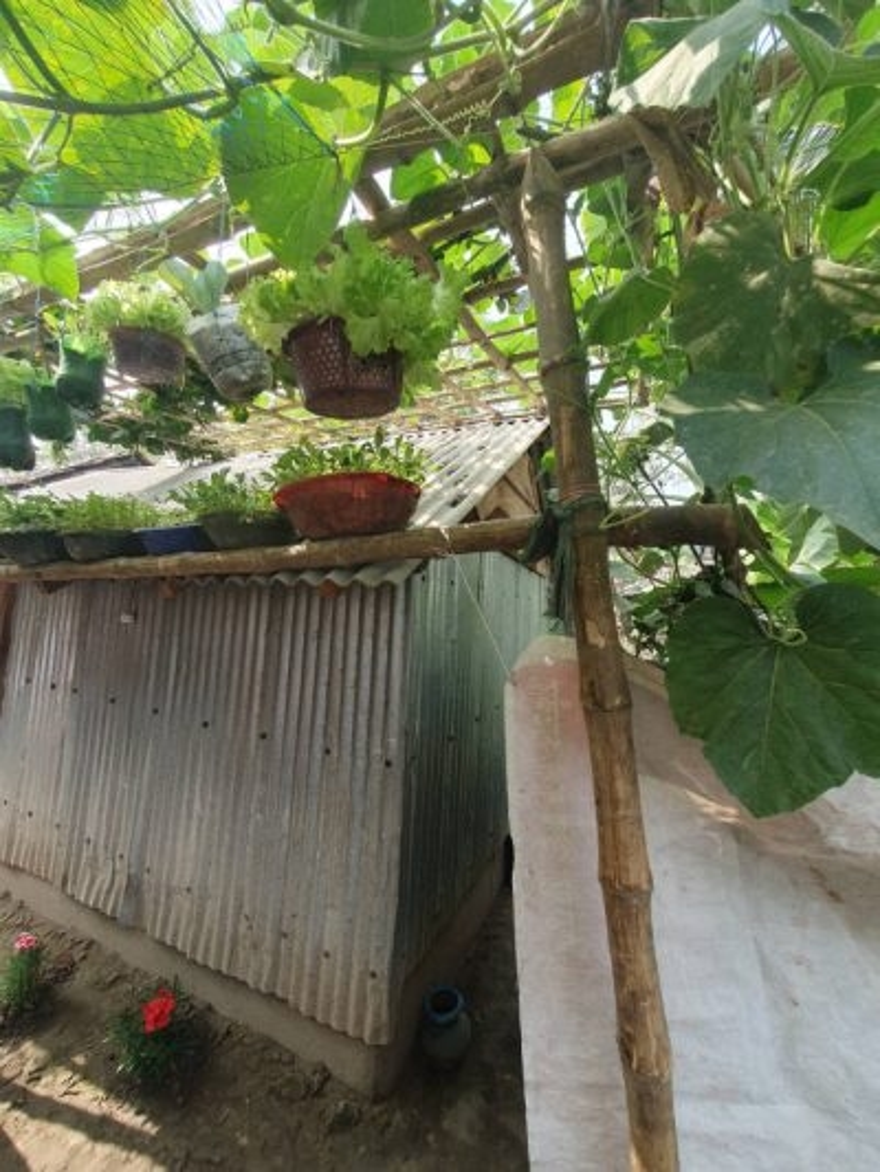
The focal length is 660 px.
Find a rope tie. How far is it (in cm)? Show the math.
Location: (559, 550)
Opposite edges: (553, 623), (570, 498)
Apparent size = √((570 − 553)² + (623 − 498)²) = 126 px
Actual size ≈ 22.0 cm
Depth = focal length × actual size ÷ apparent size = 660 × 22.0 ÷ 126 = 115.2 cm
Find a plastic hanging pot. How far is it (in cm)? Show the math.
Location: (342, 372)
Opposite edges: (287, 337), (397, 405)
Apparent size = √((397 − 287)² + (405 − 337)²) = 129 px
Actual size ≈ 26.1 cm
Depth = focal length × actual size ÷ apparent size = 660 × 26.1 ÷ 129 = 133.5 cm
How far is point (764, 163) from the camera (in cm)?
93.5
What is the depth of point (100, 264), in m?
1.781
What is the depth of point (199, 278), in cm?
143.9
